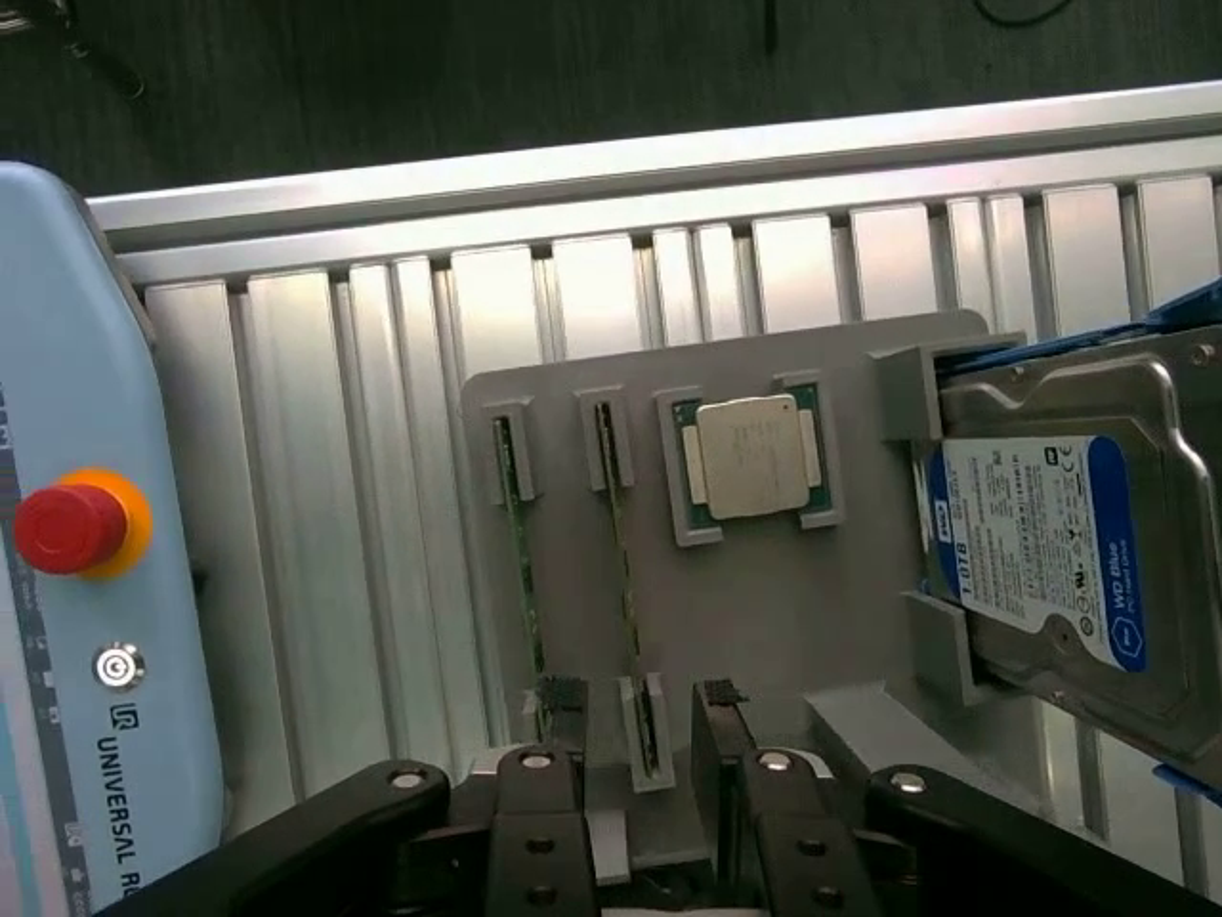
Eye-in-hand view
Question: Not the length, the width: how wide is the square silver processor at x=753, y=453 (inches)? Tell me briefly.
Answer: For the square silver processor at x=753, y=453, the width is 1.5 inches.

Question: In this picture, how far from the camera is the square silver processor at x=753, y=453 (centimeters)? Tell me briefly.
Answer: The square silver processor at x=753, y=453 sits 27.8 centimeters from the camera.

